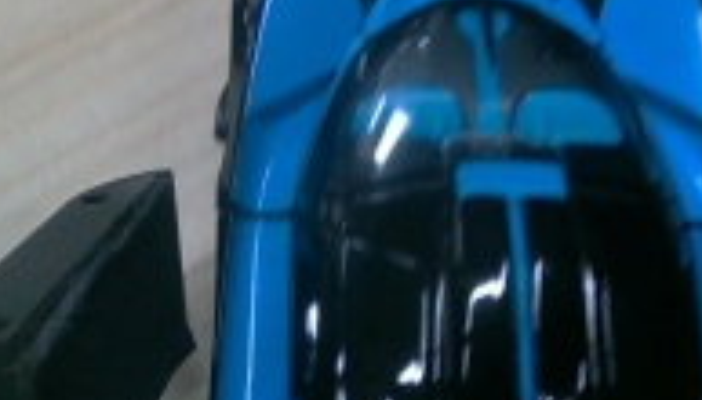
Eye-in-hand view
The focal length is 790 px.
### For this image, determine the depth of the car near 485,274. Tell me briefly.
The z-distance from the camera to the car near 485,274 is 7.5 centimetres.

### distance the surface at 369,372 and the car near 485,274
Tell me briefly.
The distance from the surface at 369,372 to the car near 485,274 is 1.4 centimetres.

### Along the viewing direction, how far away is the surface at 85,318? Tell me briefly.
Along the camera's viewing axis, the surface at 85,318 is 7.2 centimetres out.

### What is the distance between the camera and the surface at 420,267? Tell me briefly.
In camera coordinates, the surface at 420,267 has a depth of 7.6 centimetres.

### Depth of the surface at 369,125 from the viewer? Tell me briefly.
Measured from the camera, the surface at 369,125 is 8.2 centimetres away.

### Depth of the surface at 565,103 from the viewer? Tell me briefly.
Along the camera's viewing axis, the surface at 565,103 is 8.2 centimetres out.

